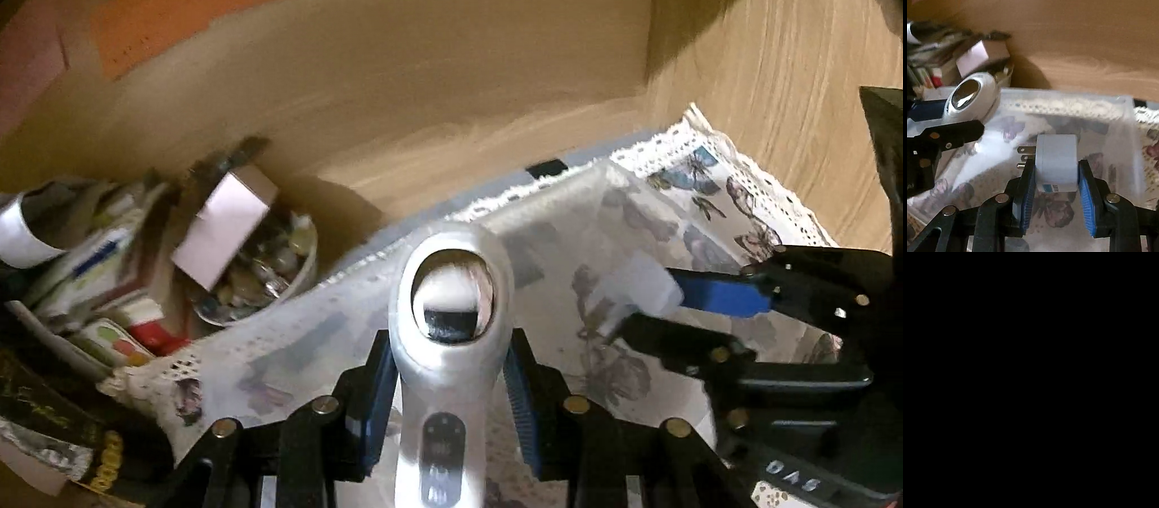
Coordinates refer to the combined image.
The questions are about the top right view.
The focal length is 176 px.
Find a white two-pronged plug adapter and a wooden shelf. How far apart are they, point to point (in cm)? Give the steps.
White two-pronged plug adapter: at (1057, 161), depth ~ 11.2 cm
Wooden shelf: at (1117, 34), depth ~ 24.1 cm
Gap in the image plane ~ 19.2 cm
Depth gap = 24.1 - 11.2 = 12.9 cm
Total distance = sqrt(gap in the image plane**2 + depth gap**2) = sqrt(19.2**2 + 12.9**2) = 23.1 cm
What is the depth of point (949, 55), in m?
0.248
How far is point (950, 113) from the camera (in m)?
0.128
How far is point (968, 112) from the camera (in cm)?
12.9
